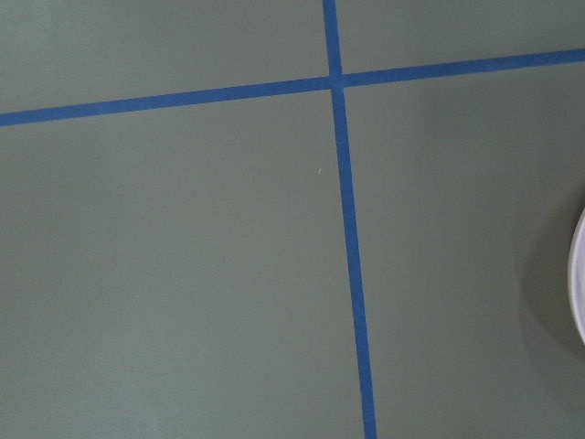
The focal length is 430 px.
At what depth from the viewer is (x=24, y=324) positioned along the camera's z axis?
0.351 m

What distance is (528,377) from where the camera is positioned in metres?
0.348

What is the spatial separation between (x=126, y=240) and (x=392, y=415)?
26.1 centimetres

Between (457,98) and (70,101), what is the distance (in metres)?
0.304

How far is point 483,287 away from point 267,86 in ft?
0.773

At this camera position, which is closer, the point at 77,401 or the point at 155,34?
the point at 155,34

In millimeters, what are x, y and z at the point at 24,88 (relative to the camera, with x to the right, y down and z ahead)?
(-213, -106, 336)

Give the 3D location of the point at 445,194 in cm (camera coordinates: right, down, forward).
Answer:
(12.1, -2.2, 33.8)

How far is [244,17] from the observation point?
12.98 inches

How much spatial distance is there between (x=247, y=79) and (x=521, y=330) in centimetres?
29.9

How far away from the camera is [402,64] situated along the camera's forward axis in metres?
0.331

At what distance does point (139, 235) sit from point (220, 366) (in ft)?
0.414

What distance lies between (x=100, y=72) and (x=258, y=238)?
180mm

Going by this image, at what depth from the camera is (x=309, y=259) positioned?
1.126 ft

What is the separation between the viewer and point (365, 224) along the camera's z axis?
34.1cm

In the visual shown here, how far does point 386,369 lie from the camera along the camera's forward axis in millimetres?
349

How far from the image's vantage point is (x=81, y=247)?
1.132 feet

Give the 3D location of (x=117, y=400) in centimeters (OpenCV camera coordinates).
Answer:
(-14.6, 14.9, 35.4)

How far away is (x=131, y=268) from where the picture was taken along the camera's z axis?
34.6 centimetres
